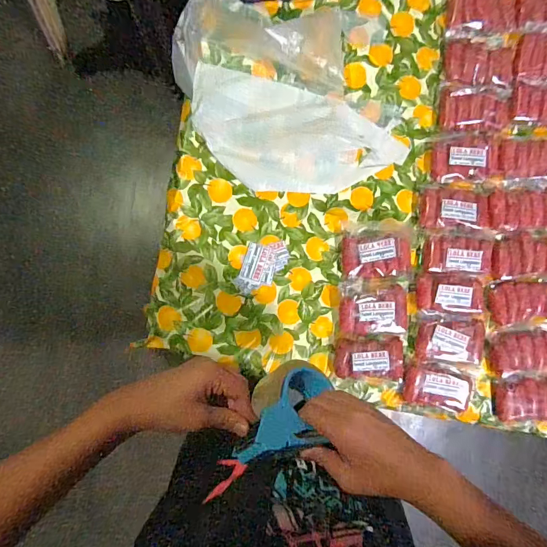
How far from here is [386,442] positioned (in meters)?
0.422

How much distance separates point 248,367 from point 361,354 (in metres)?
0.213

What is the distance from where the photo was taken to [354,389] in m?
0.770

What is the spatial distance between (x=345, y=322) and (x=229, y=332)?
0.218m

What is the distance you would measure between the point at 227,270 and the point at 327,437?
39.7 centimetres

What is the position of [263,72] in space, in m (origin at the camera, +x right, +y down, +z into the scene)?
(-0.019, -0.378, 0.754)

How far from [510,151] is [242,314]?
0.601 metres

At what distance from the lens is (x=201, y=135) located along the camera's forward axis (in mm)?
726

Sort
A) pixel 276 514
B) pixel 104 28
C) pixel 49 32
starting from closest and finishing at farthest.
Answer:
pixel 276 514 < pixel 49 32 < pixel 104 28

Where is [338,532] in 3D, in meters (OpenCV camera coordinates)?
(0.069, 0.275, 0.425)

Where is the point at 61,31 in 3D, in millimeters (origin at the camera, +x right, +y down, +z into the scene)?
(-624, -715, 1181)

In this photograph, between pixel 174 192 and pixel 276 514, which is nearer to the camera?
pixel 276 514

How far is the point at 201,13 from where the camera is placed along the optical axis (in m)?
0.720

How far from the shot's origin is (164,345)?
74.2 cm

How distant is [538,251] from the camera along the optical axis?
2.569 ft

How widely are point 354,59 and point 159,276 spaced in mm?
558

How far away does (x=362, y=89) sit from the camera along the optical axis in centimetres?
77.6

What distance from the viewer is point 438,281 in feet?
2.489

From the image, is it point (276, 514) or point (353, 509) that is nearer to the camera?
point (276, 514)

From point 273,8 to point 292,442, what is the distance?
0.752 metres

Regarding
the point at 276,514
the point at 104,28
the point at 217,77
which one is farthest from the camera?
the point at 104,28

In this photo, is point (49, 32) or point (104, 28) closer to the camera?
point (49, 32)

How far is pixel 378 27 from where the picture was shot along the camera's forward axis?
2.539 feet
